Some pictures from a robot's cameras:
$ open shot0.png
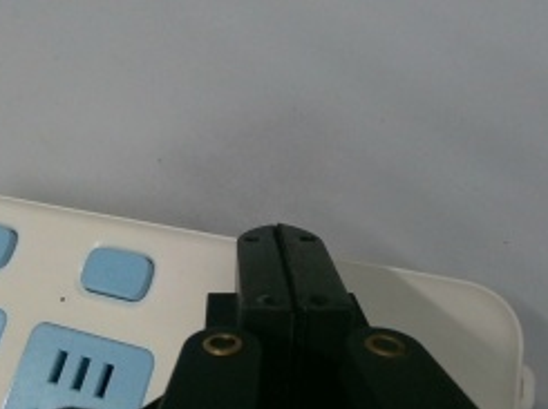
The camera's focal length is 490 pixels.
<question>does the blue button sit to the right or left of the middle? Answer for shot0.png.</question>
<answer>left</answer>
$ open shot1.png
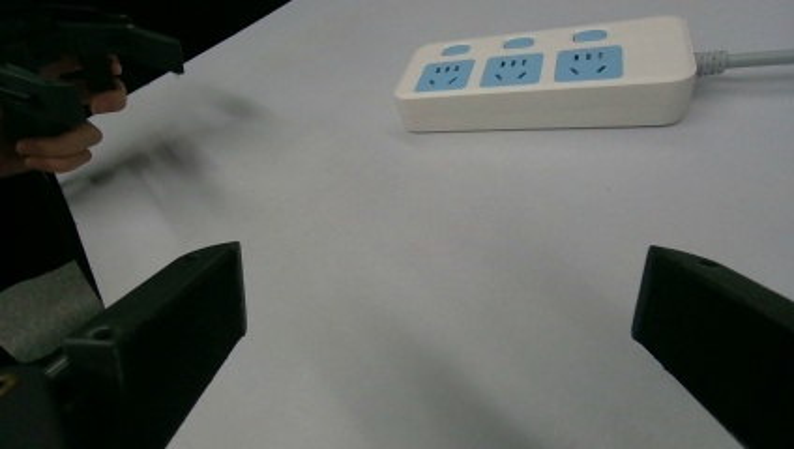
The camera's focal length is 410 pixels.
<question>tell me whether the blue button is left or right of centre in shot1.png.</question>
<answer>right</answer>
